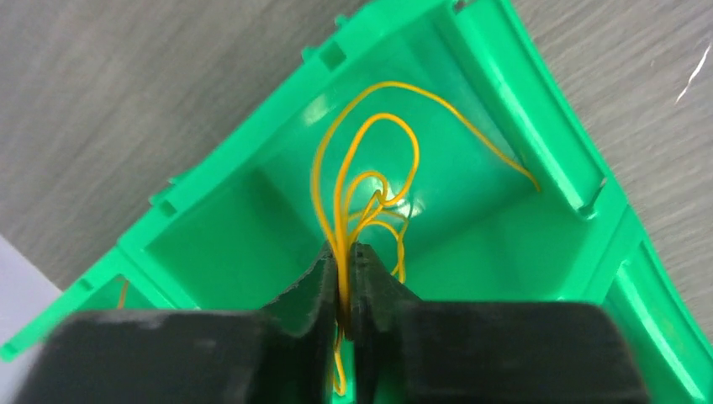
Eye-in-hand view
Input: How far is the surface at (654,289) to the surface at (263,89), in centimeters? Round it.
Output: around 21 centimeters
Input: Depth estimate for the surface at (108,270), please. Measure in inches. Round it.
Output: around 7 inches
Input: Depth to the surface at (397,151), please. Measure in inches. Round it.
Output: around 8 inches
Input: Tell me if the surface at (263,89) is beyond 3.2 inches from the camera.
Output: yes
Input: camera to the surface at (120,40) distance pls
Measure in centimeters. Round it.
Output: around 20 centimeters
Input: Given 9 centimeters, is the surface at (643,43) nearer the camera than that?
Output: no
